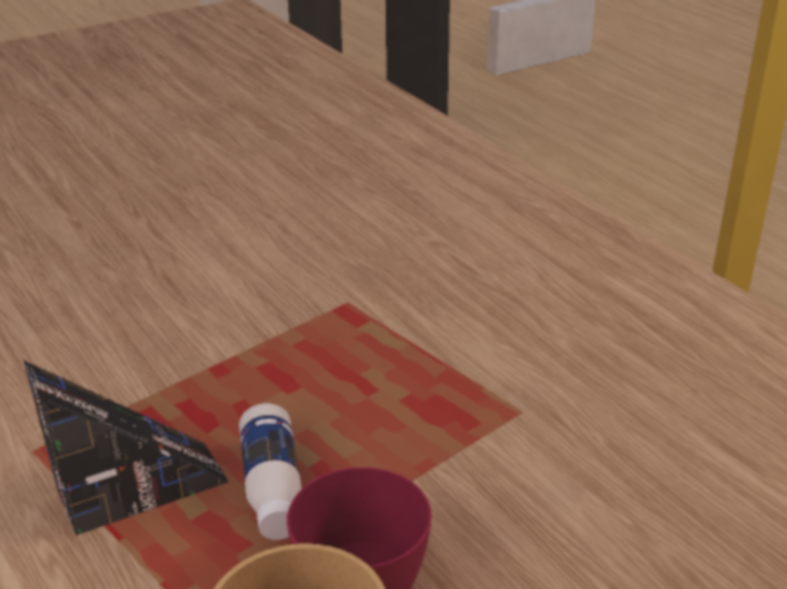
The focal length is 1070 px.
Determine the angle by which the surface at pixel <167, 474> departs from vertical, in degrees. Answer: 0
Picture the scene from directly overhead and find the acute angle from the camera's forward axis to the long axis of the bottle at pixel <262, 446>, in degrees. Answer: 10
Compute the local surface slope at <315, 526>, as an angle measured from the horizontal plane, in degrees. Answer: 77
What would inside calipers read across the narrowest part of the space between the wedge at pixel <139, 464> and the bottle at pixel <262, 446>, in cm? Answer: 2
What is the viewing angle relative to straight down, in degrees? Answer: 58
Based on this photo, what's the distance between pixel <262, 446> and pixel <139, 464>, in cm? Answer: 10
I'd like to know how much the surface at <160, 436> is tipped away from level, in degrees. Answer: 47
